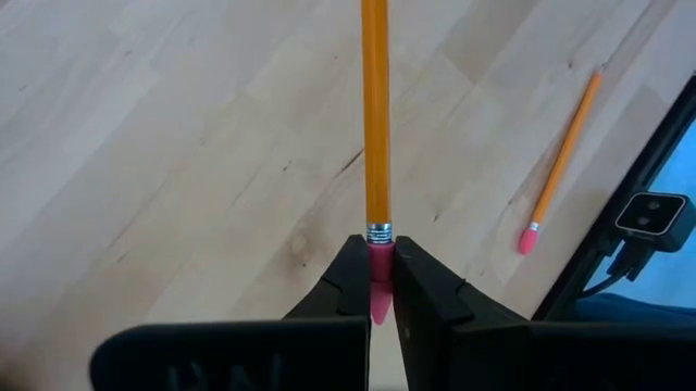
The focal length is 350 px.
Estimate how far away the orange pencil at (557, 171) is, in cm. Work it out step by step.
Physical span ≈ 19.9 cm
Endpoints: (522, 254), (602, 70)
Span in the image = √((602 − 522)² + (254 − 70)²) = 201 px
Depth = focal length × physical span ÷ span in the image = 350 × 19.9 ÷ 201 = 34.7 cm
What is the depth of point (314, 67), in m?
0.28
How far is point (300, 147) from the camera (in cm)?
27.5
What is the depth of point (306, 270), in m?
0.28
